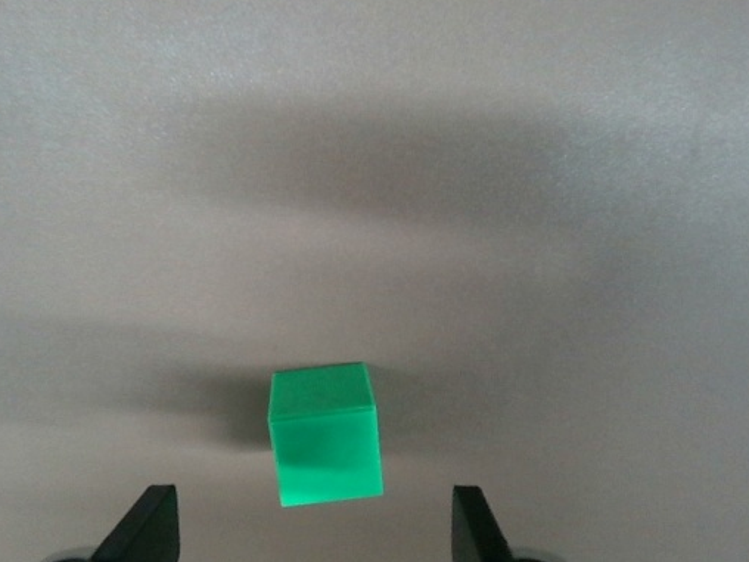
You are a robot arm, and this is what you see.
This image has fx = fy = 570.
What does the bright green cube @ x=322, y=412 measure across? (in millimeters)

32 millimeters

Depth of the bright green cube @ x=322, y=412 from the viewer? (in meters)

0.177 meters

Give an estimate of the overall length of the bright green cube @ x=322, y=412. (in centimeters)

4.5 centimeters

